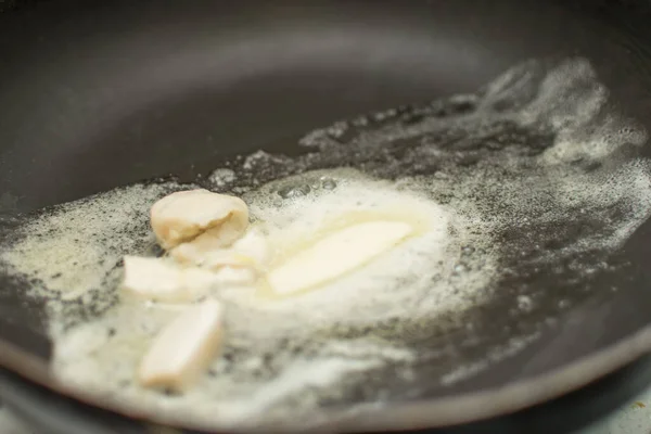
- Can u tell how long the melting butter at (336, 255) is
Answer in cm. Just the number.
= 4.5
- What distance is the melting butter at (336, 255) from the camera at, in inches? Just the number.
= 12.5
